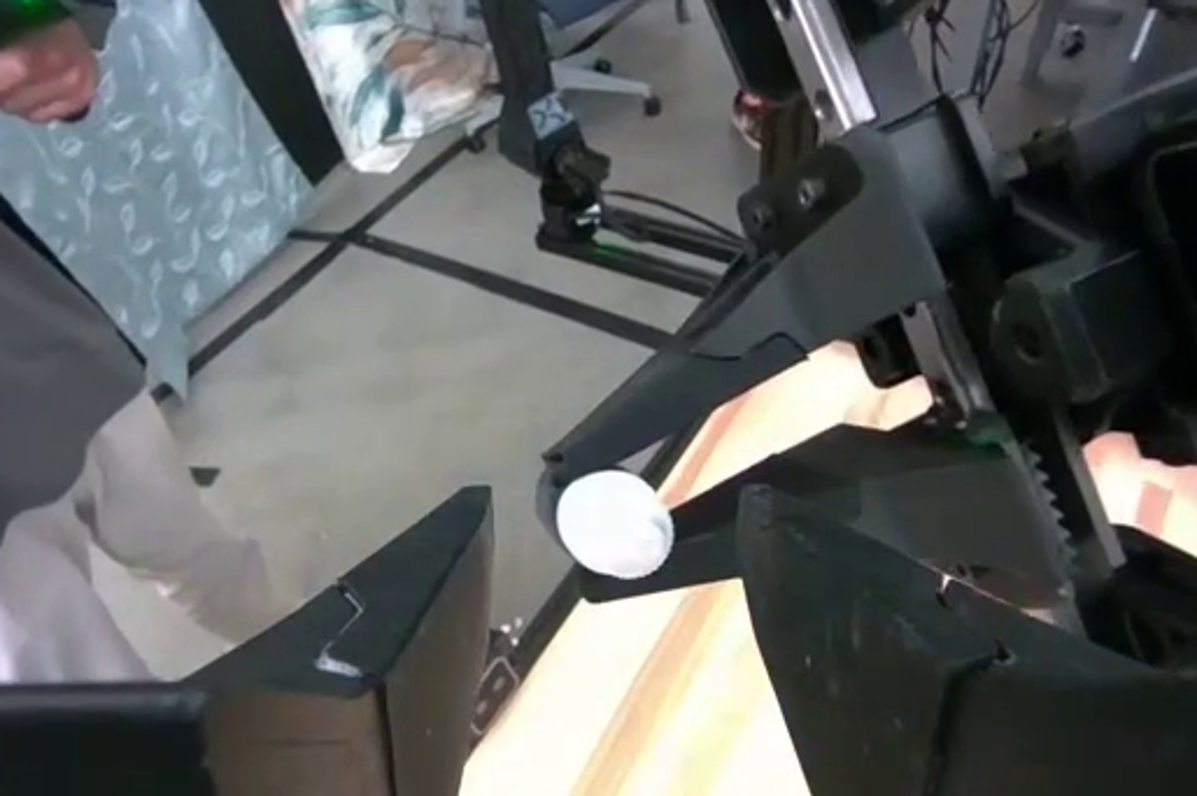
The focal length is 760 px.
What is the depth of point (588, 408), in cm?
180.7
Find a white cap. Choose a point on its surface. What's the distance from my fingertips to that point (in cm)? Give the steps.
Where the fingertips would meet: at (632, 525), depth: about 10.9 cm
White cap: at (613, 517), depth: about 12.3 cm
Forward = object depth - fingertip depth = 12.3 - 10.9 = 1.4 cm
Right of the fingertips: about -0.2 cm
Down from the fingertips: about 0.1 cm
Distance = sqrt(forward^2 + right^2 + down^2) = sqrt(1.4^2 + (-0.2)^2 + 0.1^2) = 1.4 cm
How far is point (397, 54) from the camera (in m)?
2.800
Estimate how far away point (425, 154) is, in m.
2.808
